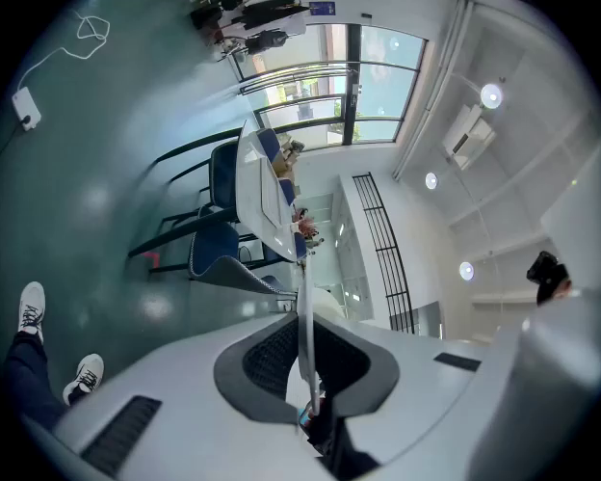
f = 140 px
Pixel (330, 144) is at a depth of 416 cm.
The camera is separated from pixel (317, 174) by 497 cm.
The range from the camera to pixel (293, 162) is 388 cm.
From where the picture was taken, pixel (258, 137) is about 76 cm away.
The distance between the lens and pixel (362, 247) is 434 cm.
